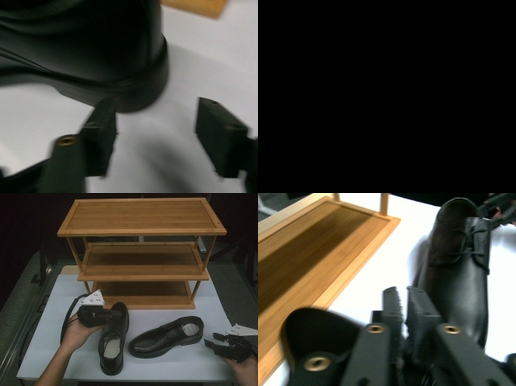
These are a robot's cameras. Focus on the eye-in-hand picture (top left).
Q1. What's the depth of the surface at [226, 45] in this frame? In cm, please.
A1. 17.2 centimeters.

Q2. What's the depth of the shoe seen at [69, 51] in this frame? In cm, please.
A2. 10.1 centimeters.

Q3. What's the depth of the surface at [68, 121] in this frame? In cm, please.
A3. 15.5 centimeters.

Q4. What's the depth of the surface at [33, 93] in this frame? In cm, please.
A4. 17.7 centimeters.

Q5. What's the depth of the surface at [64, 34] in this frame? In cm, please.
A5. 9.0 centimeters.

